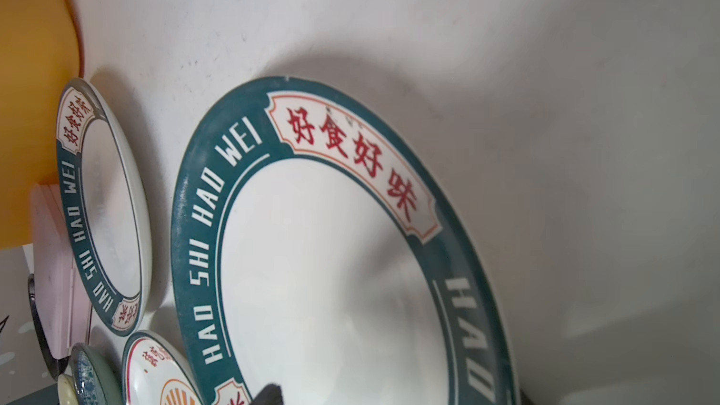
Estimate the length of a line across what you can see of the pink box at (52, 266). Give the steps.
True span ≈ 17.2 cm
Endpoints: (31, 189), (73, 344)
Span in pixels = √((73 − 31)² + (344 − 189)²) = 161 px
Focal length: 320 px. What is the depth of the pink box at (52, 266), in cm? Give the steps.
Depth = focal length × true span / span in pixels = 320 × 17.2 / 161 = 34.2 cm
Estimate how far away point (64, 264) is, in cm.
30.0
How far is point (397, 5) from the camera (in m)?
0.093
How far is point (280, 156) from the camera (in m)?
0.121
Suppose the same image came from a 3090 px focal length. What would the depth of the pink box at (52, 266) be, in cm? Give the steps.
Depth = focal length × true span / span in pixels = 3090 × 17.2 / 161 = 330.1 cm
